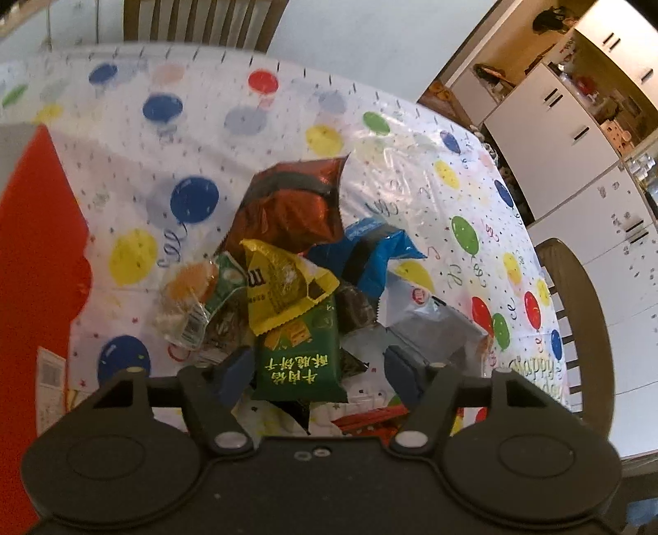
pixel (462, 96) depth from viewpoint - 2.144 m
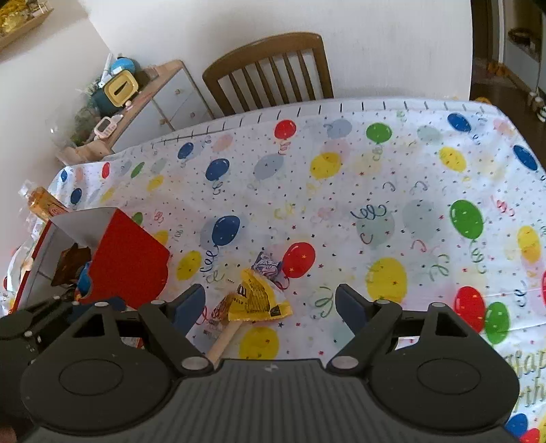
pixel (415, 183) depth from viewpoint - 0.263 m
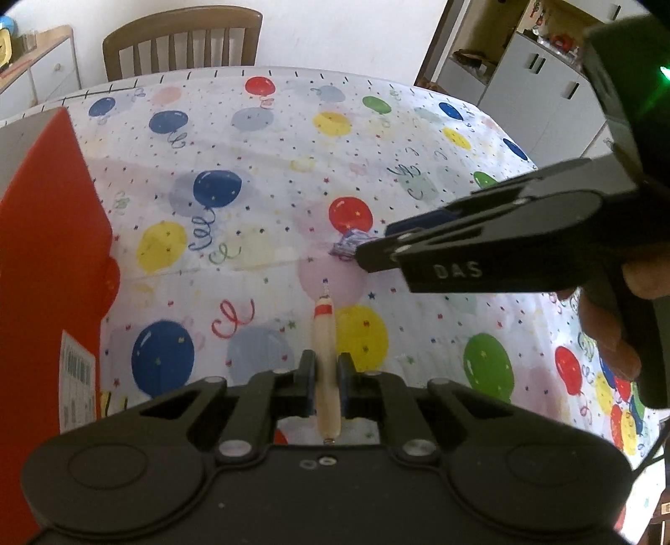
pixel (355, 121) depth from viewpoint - 0.316 m
